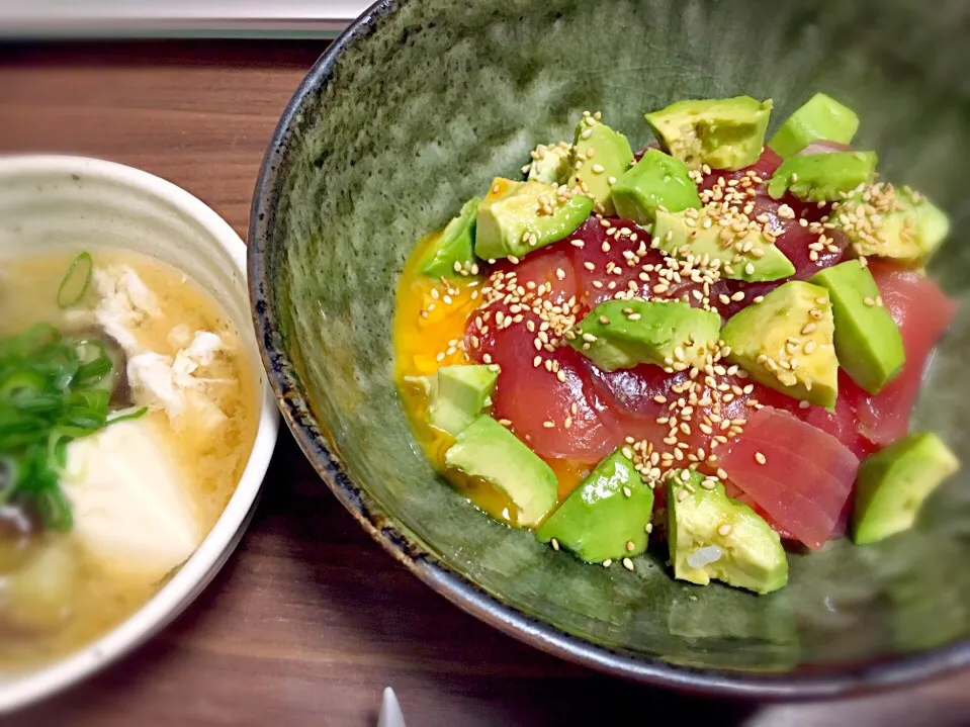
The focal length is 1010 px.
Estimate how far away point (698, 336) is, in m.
0.21
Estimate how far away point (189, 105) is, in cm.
28.4
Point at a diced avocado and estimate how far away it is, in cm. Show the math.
Location: (645, 333)
Edge pixels: (566, 337), (718, 333)
Size in pixels = sqrt((718 - 566)^2 + (337 - 333)^2) = 152 px
Actual size ≈ 3.2 cm
Distance from the camera = focal length * actual size / size in pixels = 1010 * 3.2 / 152 = 21.3 cm
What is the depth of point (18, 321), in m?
0.22
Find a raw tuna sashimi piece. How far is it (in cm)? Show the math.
Location: (536, 369)
Edge pixels: (508, 264), (568, 458)
Size in pixels = sqrt((568 - 508)^2 + (458 - 264)^2) = 203 px
Actual size ≈ 4.4 cm
Distance from the camera = focal length * actual size / size in pixels = 1010 * 4.4 / 203 = 21.9 cm
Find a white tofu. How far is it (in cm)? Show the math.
Location: (129, 502)
Edge pixels: (97, 435), (164, 574)
Size in pixels = sqrt((164 - 97)^2 + (574 - 435)^2) = 154 px
Actual size ≈ 3.1 cm
Distance from the camera = focal length * actual size / size in pixels = 1010 * 3.1 / 154 = 20.3 cm
